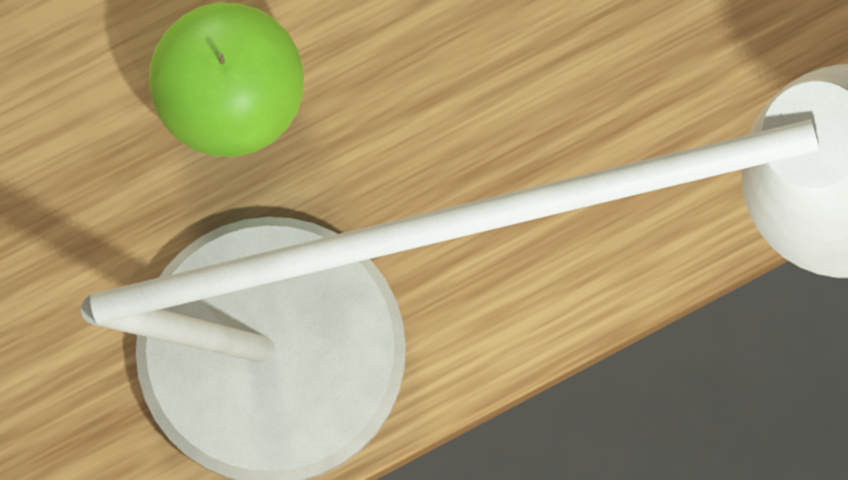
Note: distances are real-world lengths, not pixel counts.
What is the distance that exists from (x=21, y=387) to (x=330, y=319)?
0.470 feet

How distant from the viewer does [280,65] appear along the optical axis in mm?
1220

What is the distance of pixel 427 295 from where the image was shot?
1.257 m

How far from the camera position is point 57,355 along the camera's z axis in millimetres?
1250

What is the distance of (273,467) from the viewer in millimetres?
1223

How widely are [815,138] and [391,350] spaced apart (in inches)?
11.06

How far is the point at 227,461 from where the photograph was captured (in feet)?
4.015

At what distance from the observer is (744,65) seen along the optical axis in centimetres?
127.9

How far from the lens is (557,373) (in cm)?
125.2

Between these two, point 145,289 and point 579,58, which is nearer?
point 145,289

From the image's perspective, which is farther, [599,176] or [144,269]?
[144,269]

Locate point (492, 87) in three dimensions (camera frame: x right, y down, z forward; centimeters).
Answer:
(3.2, -7.0, 127.6)

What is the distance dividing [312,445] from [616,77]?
222 millimetres

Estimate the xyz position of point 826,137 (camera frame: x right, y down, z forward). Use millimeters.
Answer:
(149, -38, 1023)

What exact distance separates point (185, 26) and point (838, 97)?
329mm

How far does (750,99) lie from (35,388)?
35.2 cm

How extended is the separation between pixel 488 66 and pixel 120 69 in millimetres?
170

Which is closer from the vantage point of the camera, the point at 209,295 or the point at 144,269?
the point at 209,295

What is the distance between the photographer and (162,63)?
1222 millimetres

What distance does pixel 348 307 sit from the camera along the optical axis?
1237 mm

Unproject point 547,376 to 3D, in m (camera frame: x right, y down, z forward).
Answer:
(0.056, 0.062, 1.251)
